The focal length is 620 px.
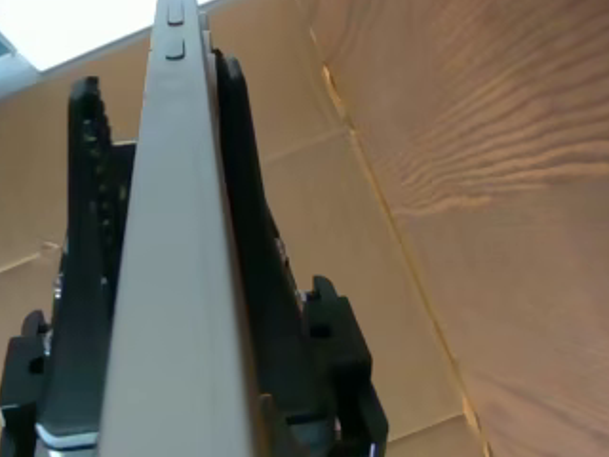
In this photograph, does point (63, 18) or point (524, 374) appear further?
point (63, 18)

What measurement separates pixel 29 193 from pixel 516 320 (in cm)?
55.8

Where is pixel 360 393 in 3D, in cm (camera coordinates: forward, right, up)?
(16.5, 1.4, -4.2)

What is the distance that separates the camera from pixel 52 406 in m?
0.120

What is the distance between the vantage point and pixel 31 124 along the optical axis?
0.733 metres

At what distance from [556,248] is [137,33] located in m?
0.554

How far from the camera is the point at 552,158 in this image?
1.371 ft

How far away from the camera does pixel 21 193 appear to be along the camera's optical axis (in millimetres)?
728

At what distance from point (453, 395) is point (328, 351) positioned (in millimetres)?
679

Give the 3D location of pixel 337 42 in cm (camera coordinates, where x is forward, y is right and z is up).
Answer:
(72.8, 3.5, 21.4)

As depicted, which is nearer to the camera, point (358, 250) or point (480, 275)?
point (480, 275)

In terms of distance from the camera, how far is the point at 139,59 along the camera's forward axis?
757 millimetres

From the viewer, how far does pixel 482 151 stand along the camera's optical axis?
1.643ft

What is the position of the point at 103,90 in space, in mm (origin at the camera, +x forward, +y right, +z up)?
(755, -255, 177)

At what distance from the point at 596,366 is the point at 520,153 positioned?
159mm

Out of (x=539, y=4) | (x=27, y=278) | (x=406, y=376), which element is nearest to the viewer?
(x=539, y=4)

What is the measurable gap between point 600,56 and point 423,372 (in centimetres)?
53.6

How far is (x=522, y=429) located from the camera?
668mm

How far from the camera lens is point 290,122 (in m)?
0.803

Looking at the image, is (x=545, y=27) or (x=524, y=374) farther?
(x=524, y=374)

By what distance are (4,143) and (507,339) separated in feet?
1.989

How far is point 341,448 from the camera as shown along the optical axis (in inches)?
6.10

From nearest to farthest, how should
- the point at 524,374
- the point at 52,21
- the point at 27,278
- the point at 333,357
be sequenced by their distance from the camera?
the point at 333,357 → the point at 524,374 → the point at 52,21 → the point at 27,278
